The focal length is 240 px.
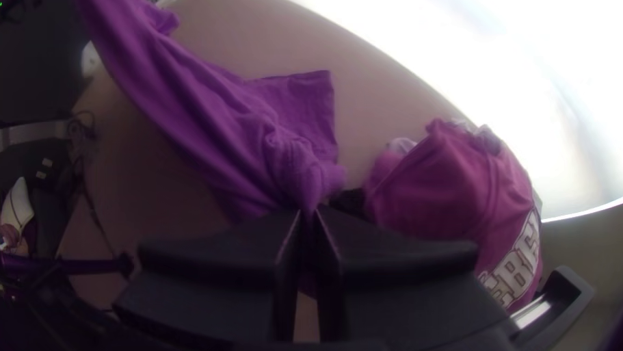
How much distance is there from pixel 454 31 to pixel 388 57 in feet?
0.64

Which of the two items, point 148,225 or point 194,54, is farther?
point 194,54

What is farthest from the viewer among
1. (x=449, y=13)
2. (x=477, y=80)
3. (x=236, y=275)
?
(x=477, y=80)

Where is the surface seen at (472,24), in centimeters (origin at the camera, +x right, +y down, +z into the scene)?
(36.4, -32.1, 34.8)

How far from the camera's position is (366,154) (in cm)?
40.5

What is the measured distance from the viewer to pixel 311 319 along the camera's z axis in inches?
13.68

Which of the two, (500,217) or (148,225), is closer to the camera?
(500,217)

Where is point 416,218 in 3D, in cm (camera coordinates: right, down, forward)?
(10.5, 4.5, 21.7)

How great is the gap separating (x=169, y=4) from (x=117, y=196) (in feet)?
2.08

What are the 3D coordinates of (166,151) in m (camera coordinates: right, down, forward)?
(-0.297, -0.041, 0.415)

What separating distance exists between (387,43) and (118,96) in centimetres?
71.1

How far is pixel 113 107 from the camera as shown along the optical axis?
446 millimetres

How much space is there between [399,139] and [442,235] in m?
0.20

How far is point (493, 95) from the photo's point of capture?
42.6 cm

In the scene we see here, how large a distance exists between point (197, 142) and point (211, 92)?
40mm

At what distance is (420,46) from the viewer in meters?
0.45

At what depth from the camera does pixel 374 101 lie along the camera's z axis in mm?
425

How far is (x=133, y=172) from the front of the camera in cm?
40.8

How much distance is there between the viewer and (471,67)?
0.44 metres

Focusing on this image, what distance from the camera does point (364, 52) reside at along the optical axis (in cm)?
44.8

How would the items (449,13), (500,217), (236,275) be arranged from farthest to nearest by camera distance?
1. (449,13)
2. (500,217)
3. (236,275)

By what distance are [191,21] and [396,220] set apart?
68.8cm

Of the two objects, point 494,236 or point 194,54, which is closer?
point 494,236
